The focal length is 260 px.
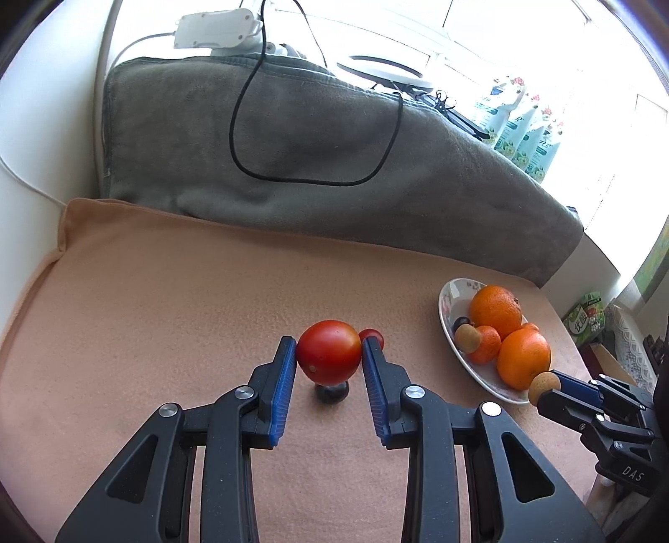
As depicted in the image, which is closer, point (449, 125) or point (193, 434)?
point (193, 434)

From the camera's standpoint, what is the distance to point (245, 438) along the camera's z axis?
6.4 cm

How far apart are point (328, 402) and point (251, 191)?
0.209 m

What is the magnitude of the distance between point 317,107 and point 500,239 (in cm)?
32.0

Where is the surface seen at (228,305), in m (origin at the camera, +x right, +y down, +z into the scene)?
(-0.085, 0.023, 0.205)

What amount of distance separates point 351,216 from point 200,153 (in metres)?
0.176

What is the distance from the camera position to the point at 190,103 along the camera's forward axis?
17.9 centimetres

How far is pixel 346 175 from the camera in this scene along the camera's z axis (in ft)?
0.786

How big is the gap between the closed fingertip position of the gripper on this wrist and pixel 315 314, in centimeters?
9.5

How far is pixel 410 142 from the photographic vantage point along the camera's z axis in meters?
0.225

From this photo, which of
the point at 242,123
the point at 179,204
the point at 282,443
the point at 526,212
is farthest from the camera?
the point at 526,212

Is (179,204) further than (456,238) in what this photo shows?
No

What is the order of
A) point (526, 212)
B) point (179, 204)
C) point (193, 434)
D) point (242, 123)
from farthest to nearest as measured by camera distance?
point (526, 212)
point (179, 204)
point (242, 123)
point (193, 434)

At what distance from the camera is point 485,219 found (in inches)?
11.69

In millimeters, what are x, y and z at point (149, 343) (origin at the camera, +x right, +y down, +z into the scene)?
(-134, 49, 153)

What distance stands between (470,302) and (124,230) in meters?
0.414

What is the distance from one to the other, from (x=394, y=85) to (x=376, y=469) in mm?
538

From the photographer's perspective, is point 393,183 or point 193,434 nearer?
point 193,434

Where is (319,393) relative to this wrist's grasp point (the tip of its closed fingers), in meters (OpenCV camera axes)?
(-0.007, 0.044, 0.032)

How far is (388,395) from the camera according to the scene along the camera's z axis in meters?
0.076

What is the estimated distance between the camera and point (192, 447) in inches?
2.39

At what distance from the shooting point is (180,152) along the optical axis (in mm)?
212

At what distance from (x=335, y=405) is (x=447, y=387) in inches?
4.20

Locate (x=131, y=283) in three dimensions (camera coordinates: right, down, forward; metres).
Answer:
(-0.179, 0.005, 0.182)

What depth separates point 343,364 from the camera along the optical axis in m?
0.106

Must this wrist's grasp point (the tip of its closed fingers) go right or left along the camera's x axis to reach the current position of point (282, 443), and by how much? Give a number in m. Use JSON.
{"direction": "left", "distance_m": 0.030}

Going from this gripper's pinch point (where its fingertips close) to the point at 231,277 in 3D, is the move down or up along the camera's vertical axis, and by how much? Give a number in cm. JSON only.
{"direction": "up", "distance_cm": 3.5}
